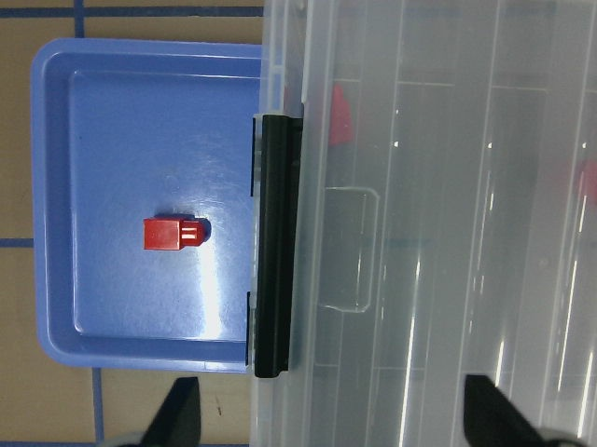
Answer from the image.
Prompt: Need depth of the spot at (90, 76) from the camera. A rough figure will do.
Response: 0.44 m

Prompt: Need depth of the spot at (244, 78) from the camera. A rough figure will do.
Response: 0.44 m

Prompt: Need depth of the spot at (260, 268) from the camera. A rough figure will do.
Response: 0.29 m

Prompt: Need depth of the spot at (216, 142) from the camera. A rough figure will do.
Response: 0.45 m

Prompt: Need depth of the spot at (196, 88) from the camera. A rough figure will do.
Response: 0.44 m

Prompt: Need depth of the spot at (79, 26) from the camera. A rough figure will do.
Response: 0.44 m

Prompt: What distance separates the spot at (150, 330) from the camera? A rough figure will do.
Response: 0.47 m

